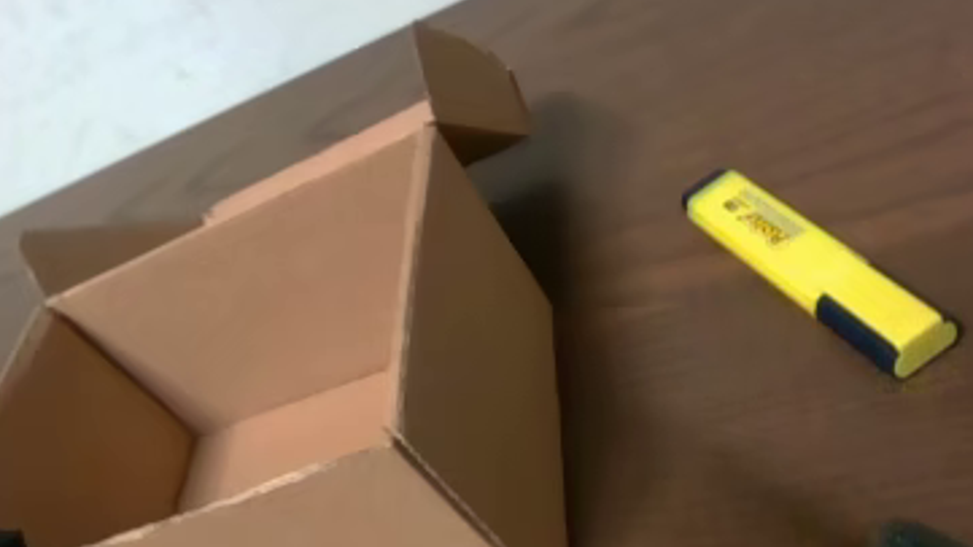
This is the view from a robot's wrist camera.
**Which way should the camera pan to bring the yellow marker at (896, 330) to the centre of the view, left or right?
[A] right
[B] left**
A

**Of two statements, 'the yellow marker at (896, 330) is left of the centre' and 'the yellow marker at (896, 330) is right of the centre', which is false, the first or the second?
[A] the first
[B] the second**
A

